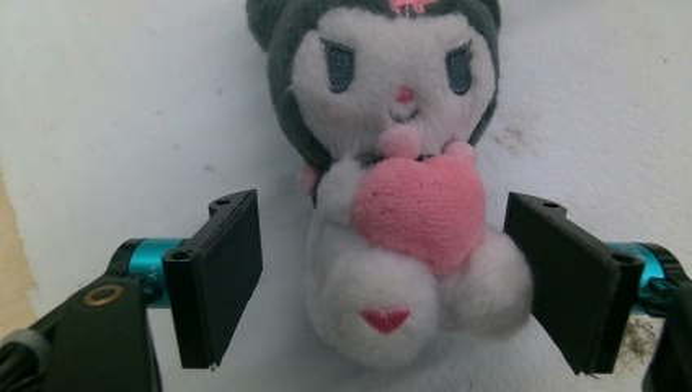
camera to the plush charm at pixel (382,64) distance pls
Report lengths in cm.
roughly 7.9 centimetres
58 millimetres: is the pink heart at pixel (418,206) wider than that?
no
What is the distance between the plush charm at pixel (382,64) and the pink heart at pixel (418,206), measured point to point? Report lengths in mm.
roughly 34 millimetres
